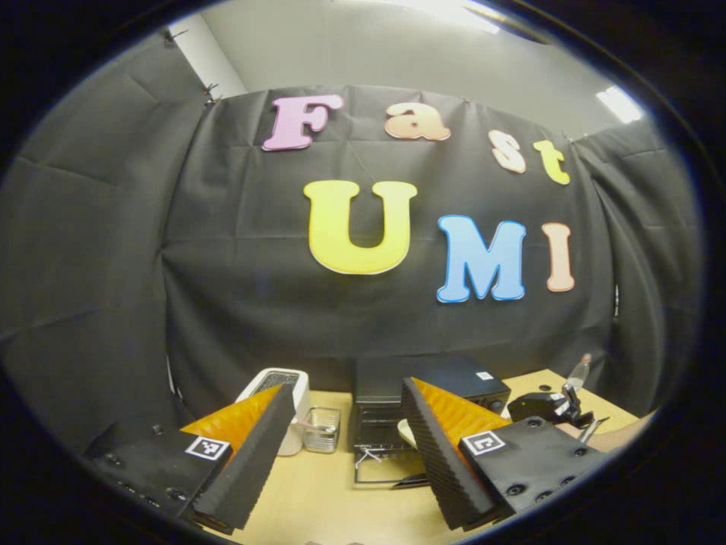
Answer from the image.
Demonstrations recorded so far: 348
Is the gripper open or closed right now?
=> The gripper is open.
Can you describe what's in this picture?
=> A gripper is held over a light wooden table with a black oven and a white appliance on it, in front of a black cloth backdrop with colourful letters.
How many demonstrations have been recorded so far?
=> 348 demonstrations have been recorded so far.
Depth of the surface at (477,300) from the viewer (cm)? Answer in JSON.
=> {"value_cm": 74.6}
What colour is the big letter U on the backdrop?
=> The letter U is yellow.
